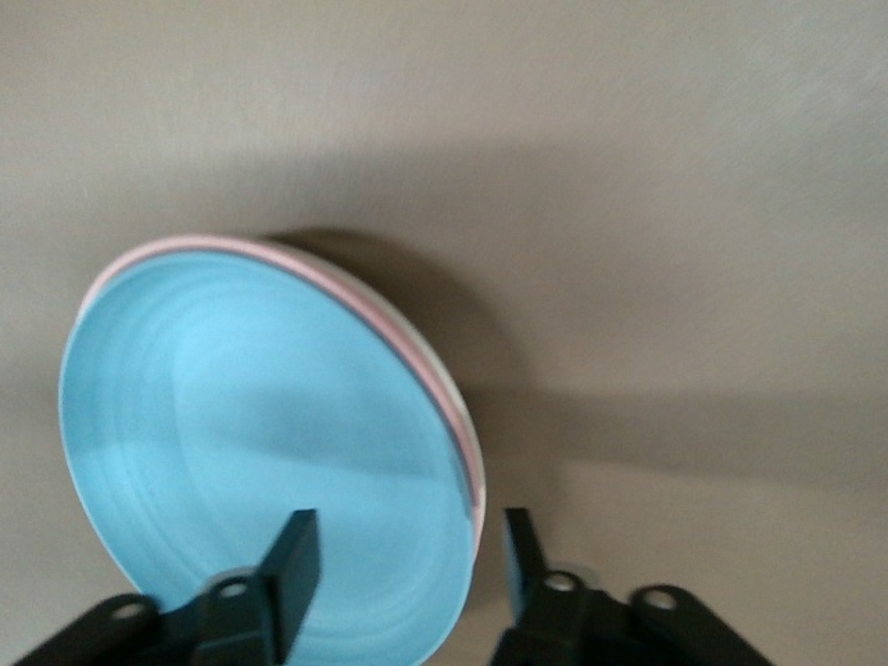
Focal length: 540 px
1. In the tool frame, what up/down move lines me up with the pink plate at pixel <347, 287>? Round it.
7 cm up.
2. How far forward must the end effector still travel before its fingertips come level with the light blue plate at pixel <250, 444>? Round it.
8 cm.
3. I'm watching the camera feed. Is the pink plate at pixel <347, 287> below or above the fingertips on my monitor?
Above.
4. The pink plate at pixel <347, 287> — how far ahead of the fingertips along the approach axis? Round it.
3 cm.
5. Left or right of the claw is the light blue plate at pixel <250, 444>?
Left.
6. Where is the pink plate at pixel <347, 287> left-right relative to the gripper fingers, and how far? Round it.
2 cm left.
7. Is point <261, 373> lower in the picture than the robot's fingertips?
No.
